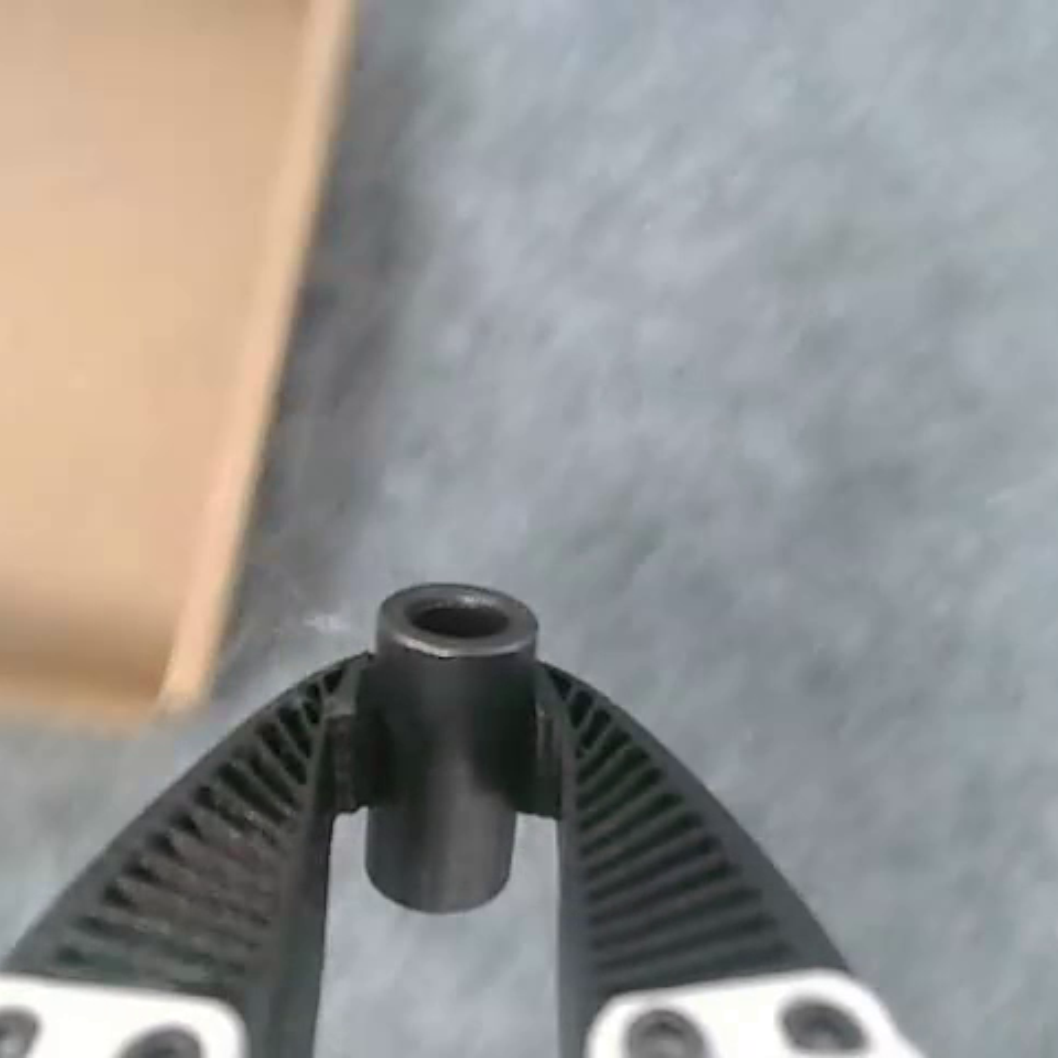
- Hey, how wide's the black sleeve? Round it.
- 2 cm or so.
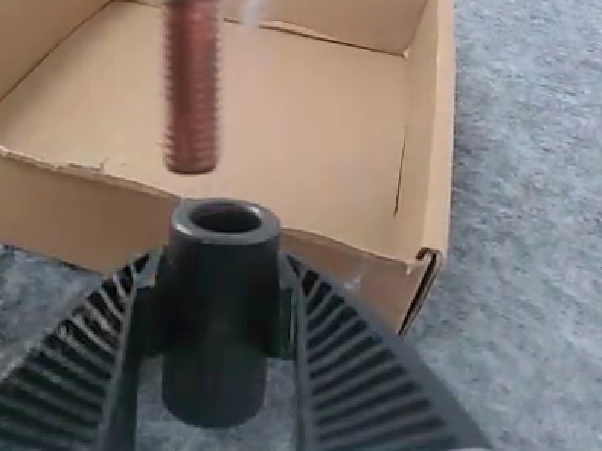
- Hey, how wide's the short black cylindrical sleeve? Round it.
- 2 cm or so.
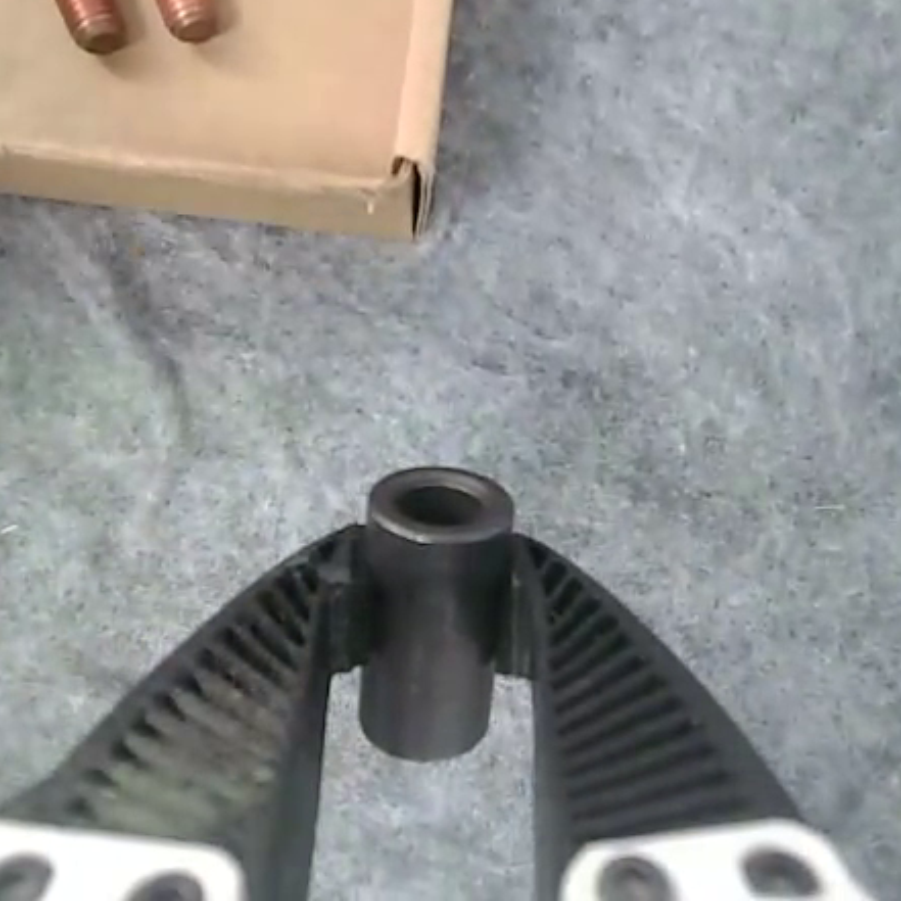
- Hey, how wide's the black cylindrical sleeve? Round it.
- 2 cm or so.
